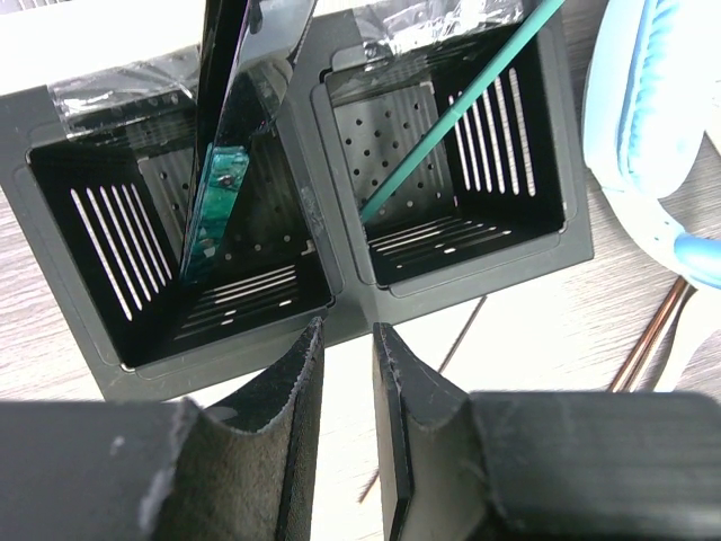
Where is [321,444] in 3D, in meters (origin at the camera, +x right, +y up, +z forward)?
(-0.029, -0.123, 0.315)

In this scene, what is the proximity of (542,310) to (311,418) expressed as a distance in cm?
27.4

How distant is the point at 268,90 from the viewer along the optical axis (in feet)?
0.413

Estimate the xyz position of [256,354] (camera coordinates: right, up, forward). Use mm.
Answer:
(-37, -29, 155)

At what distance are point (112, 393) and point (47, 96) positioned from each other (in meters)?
0.096

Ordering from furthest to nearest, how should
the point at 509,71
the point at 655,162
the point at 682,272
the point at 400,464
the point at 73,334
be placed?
the point at 682,272 > the point at 655,162 > the point at 509,71 > the point at 73,334 > the point at 400,464

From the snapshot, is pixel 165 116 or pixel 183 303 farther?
pixel 183 303

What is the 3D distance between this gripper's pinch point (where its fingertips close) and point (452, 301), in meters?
0.040

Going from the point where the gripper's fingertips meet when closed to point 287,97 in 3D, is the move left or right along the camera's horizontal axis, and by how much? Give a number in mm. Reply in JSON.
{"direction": "left", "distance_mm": 20}

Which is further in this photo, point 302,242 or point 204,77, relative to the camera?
point 302,242

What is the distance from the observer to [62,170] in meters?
0.148

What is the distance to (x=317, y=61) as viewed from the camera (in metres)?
0.138

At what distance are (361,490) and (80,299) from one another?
0.260m

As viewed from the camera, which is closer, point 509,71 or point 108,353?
point 108,353

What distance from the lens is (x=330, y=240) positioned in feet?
0.496

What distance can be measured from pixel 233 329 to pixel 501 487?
139mm

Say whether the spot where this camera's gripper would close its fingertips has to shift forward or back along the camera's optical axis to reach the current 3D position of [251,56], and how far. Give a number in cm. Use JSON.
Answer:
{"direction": "back", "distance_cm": 3.7}

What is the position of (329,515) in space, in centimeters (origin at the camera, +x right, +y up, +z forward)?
(-2.4, -18.3, 33.0)

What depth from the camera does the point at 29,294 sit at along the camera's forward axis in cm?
25.9

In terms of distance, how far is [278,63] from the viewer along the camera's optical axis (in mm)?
118

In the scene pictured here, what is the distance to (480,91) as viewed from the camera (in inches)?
6.49

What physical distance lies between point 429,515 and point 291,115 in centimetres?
12.1

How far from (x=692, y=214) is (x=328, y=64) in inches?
12.61

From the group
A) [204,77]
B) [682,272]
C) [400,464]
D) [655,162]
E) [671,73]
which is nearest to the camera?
[400,464]

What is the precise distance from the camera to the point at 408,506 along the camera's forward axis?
0.065 metres

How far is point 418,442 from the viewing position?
0.047m

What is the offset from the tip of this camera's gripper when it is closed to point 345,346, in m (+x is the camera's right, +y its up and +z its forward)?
(-0.008, -0.032, 0.152)
